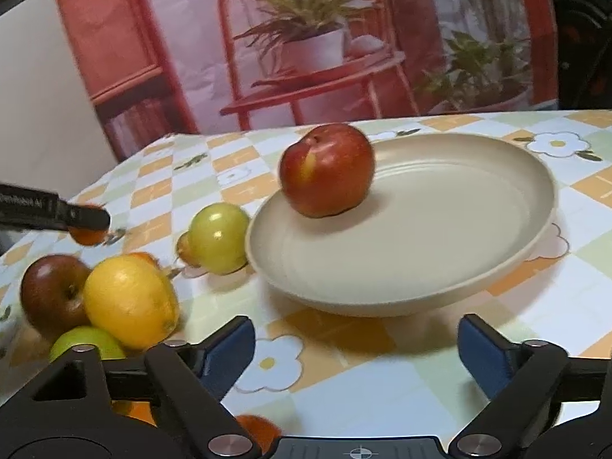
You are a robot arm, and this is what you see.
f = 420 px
I need the actual distance from the red apple at (326, 172) to the yellow fruit at (127, 297), not the on-screen one. roughly 14.4 cm
depth of the beige plate roughly 27.3 cm
Before I do anything, I need to know how wide the red apple at (326, 172) is. roughly 6.6 cm
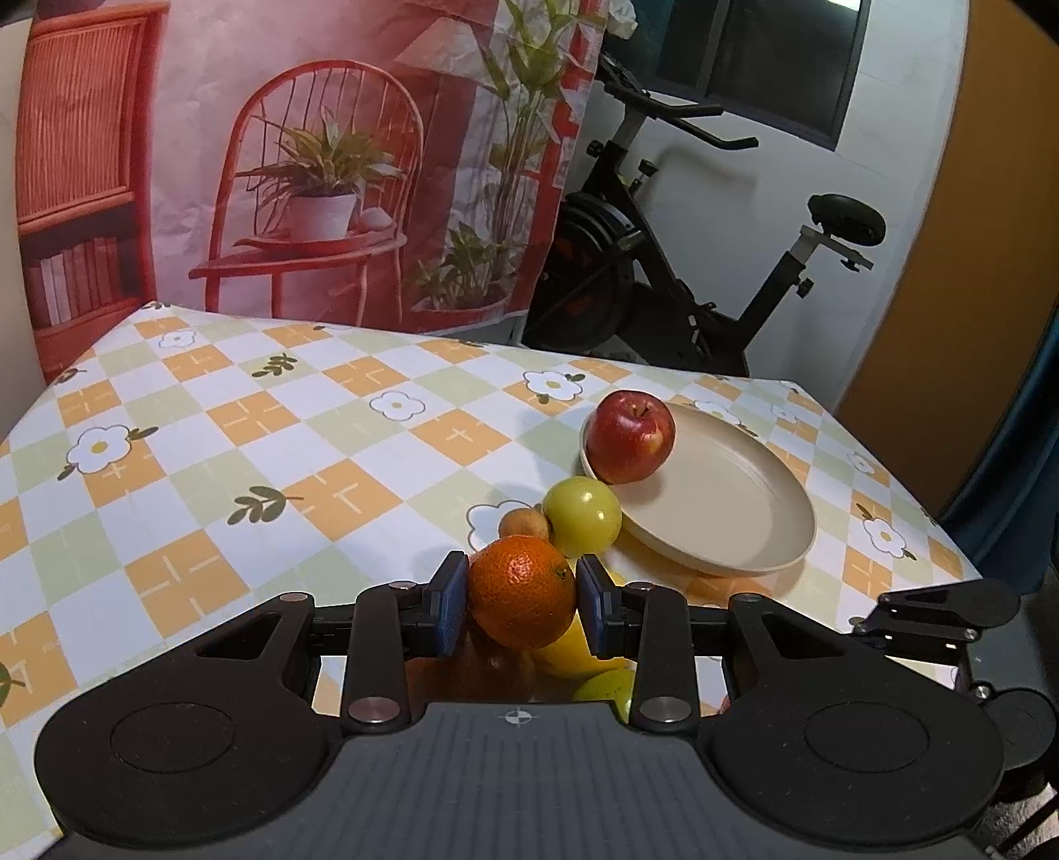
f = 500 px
I need the actual distance from the beige plate at (726, 506) to the exercise bike at (590, 300), not the on-screen one. roughly 113.4 cm
depth of the beige plate roughly 35.5 cm
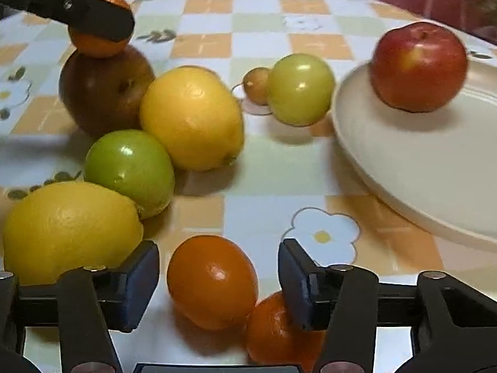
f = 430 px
I need the actual distance from the dark brown fruit at (100, 94) to the orange at (211, 278), not the on-screen one. roughly 15.0 cm
depth of the red apple at (419, 65) roughly 24.2 cm
